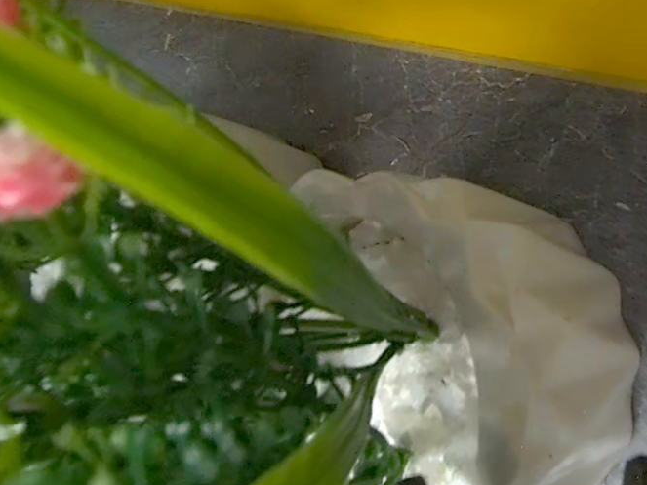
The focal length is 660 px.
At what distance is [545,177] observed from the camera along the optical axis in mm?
186

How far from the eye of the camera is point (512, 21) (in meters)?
0.187

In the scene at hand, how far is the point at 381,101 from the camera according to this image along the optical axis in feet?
0.744

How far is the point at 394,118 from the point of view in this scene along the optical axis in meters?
0.223

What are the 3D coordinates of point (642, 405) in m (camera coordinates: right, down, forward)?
(0.085, 0.041, 0.165)

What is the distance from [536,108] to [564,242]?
0.041 meters

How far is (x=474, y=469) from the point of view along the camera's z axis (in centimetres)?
12.0

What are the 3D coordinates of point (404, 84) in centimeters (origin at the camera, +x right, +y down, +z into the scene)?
(2.8, -5.0, 22.1)

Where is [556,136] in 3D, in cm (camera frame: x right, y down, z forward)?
(6.9, -2.9, 18.4)

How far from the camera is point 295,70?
0.827 feet

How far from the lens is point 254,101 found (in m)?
0.264

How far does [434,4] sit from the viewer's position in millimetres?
206

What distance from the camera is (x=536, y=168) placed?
188 millimetres
